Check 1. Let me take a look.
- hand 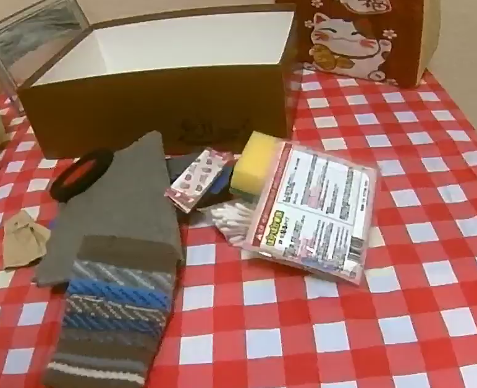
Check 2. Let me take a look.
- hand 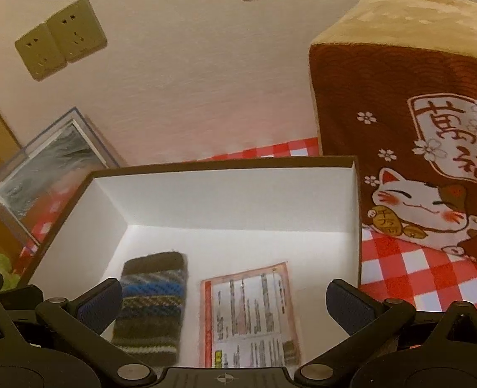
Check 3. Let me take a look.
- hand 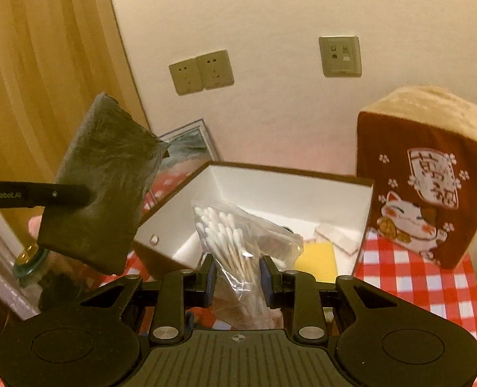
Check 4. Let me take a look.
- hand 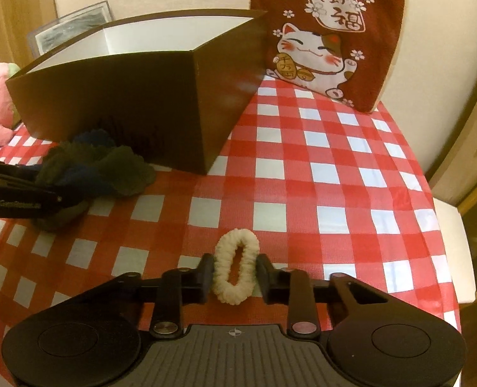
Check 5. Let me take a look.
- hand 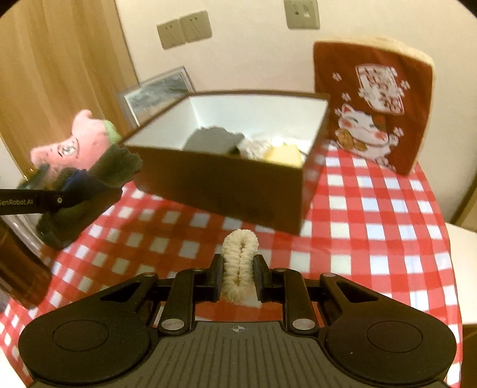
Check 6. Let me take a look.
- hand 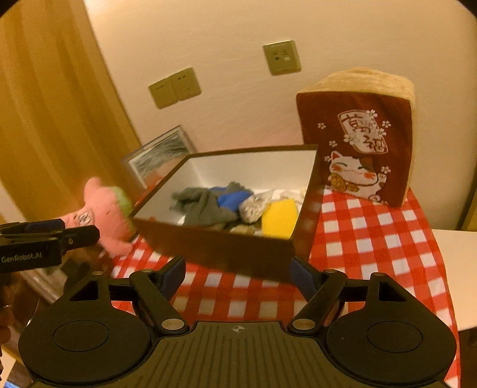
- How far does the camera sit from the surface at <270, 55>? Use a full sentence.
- From where the picture was taken, the surface at <270, 55> is about 49.4 cm away.
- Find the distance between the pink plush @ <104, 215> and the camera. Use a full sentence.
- Looking through the camera, the pink plush @ <104, 215> is about 47.9 cm away.
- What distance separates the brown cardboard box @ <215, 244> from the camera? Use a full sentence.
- In camera coordinates, the brown cardboard box @ <215, 244> has a depth of 33.8 cm.
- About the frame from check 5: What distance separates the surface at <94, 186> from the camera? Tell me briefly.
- The surface at <94, 186> sits 18.3 cm from the camera.
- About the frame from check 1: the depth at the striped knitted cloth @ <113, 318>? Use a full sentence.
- Measured from the camera, the striped knitted cloth @ <113, 318> is 36.8 cm away.
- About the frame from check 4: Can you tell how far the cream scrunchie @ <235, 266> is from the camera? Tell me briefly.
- The depth of the cream scrunchie @ <235, 266> is 14.8 cm.
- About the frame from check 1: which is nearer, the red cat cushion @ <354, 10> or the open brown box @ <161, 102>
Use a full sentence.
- Depth-wise, of the red cat cushion @ <354, 10> and the open brown box @ <161, 102>, the nearer is the open brown box.
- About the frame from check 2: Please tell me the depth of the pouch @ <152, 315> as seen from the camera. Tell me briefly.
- The pouch @ <152, 315> is at a depth of 32.9 cm.
